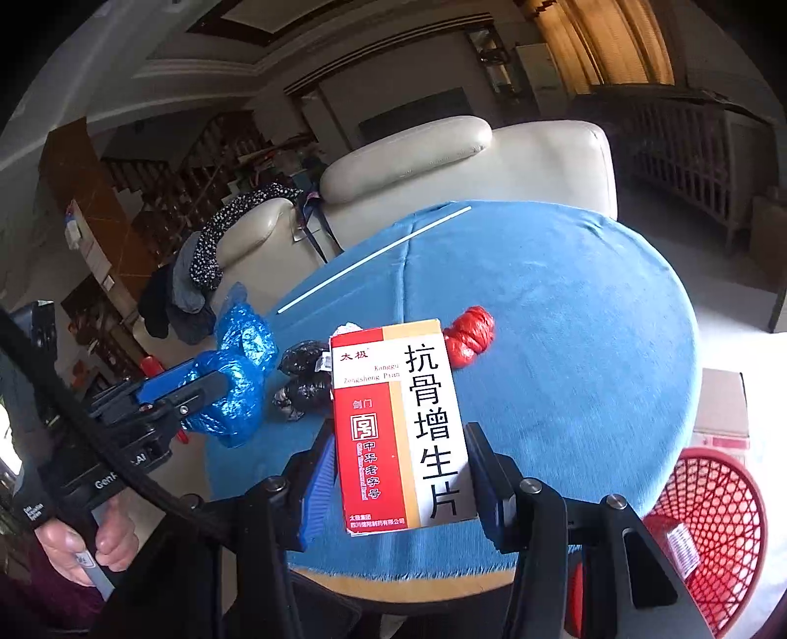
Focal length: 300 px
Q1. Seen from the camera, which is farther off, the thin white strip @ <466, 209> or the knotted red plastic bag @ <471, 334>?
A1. the thin white strip

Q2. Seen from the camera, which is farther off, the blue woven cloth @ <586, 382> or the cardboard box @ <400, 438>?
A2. the blue woven cloth

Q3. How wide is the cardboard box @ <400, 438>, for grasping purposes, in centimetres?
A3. 4.5 centimetres

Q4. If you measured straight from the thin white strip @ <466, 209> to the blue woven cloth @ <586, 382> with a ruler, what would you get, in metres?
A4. 0.605 metres

